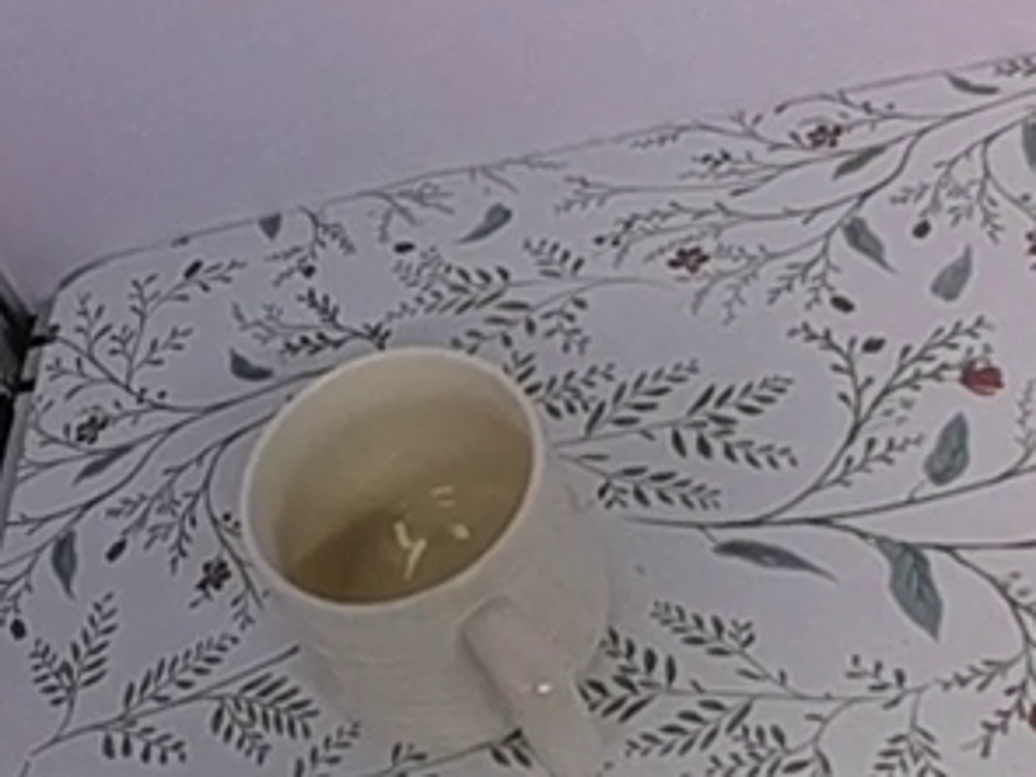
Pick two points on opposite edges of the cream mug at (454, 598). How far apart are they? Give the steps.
Physical span ≈ 13.1 cm
Edge pixels: (333, 371), (540, 760)
Span in the image = sqrt((540 - 333)^2 + (760 - 371)^2) = 441 px
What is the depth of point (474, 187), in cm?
52.8
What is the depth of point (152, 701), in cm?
40.1
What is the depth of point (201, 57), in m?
0.486
